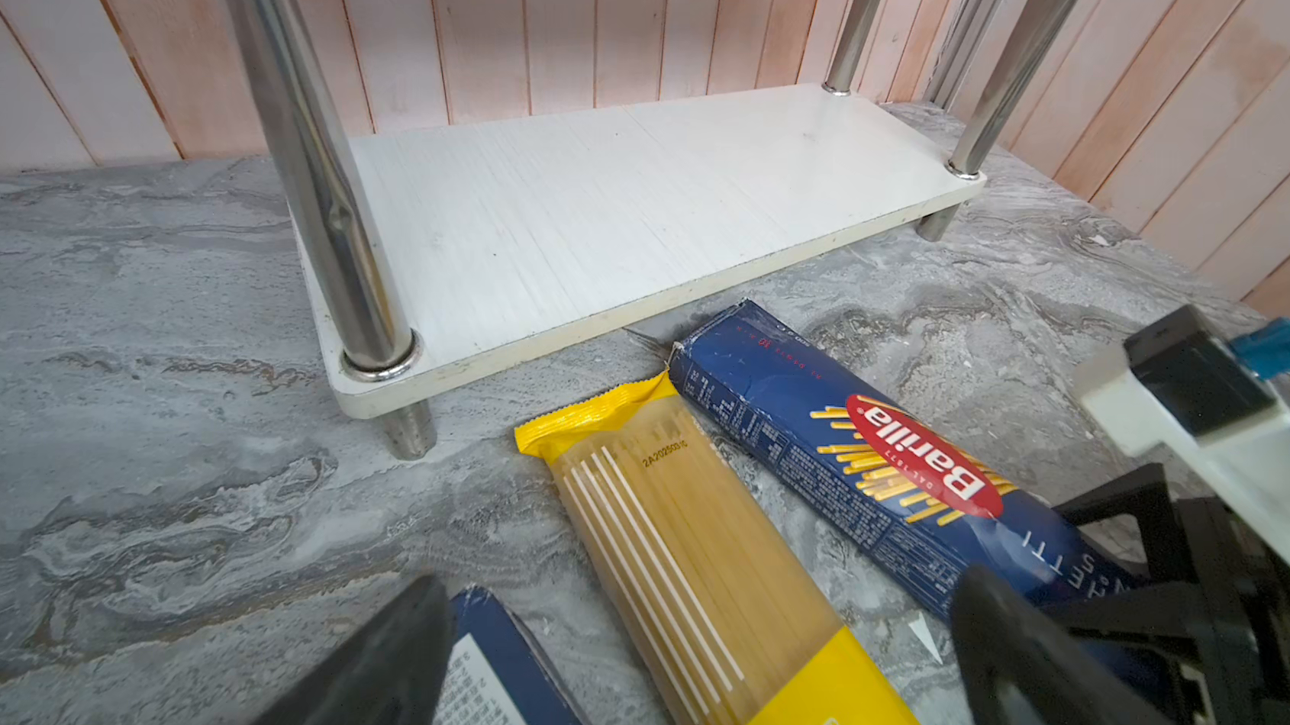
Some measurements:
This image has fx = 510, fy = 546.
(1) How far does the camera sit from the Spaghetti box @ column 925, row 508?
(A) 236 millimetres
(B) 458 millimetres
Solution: A
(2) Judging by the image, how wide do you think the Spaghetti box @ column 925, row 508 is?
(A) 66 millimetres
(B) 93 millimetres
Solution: A
